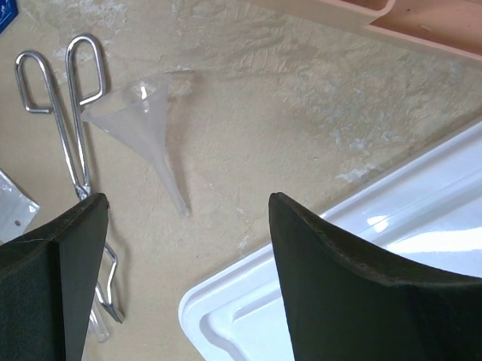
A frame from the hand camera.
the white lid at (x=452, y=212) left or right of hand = right
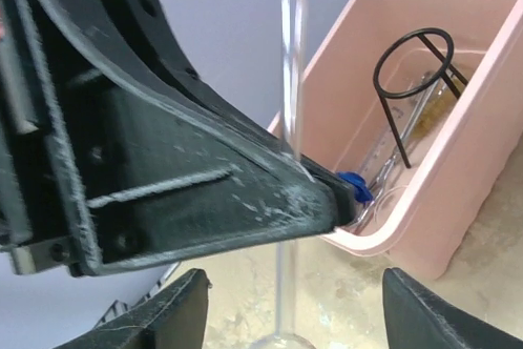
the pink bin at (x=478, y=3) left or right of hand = right
